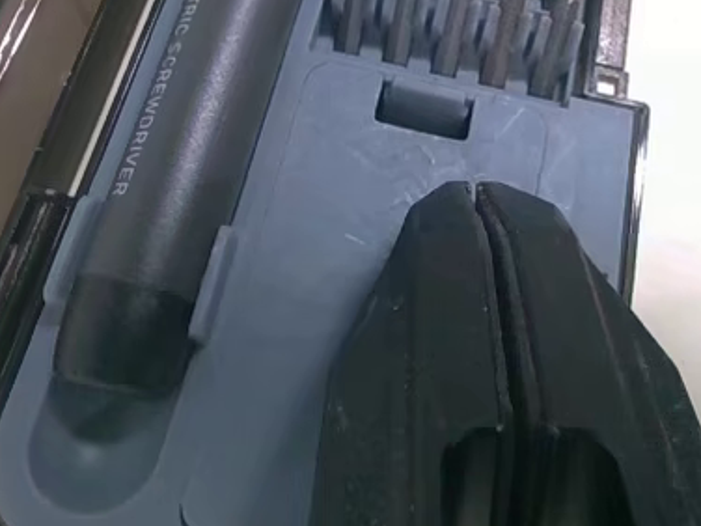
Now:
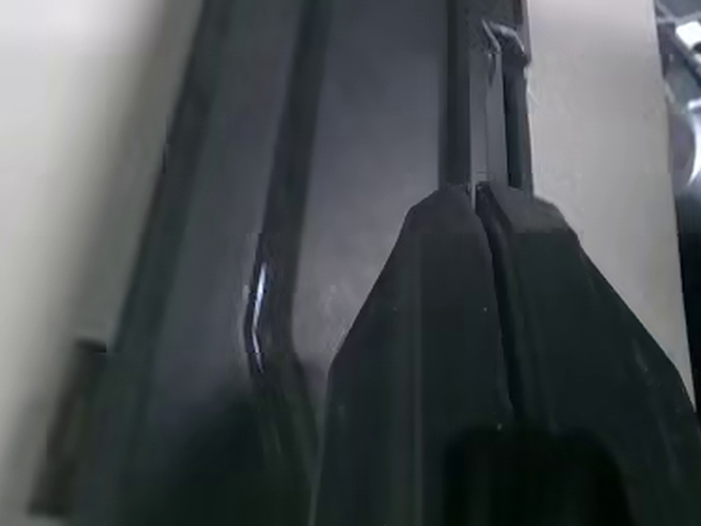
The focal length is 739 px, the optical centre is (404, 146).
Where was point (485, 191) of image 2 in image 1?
on the gripper
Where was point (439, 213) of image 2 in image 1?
on the gripper
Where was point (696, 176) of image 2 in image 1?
out of view
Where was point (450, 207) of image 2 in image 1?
on the gripper
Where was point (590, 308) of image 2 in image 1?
on the gripper
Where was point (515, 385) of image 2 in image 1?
on the gripper
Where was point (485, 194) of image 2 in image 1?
on the gripper
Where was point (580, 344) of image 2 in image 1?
on the gripper
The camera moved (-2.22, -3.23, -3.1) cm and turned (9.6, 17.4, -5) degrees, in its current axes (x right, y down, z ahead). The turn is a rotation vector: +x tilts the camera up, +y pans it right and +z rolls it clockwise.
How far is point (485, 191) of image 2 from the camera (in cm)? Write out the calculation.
Match in image 1: it moves with the camera, so can't triangulate
Depth ≈ 8.4 cm
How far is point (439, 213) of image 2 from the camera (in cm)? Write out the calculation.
Match in image 1: it moves with the camera, so can't triangulate
Depth ≈ 7.9 cm
